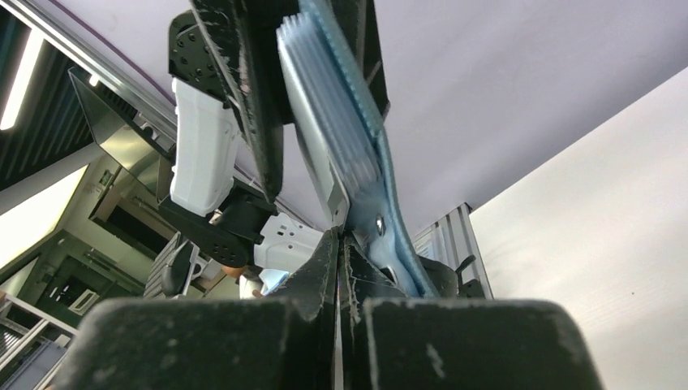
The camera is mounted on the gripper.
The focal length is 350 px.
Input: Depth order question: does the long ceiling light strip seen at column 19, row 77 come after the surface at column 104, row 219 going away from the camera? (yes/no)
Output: no
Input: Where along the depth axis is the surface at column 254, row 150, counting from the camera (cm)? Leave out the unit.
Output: 13.4
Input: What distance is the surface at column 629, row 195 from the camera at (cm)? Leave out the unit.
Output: 44.9
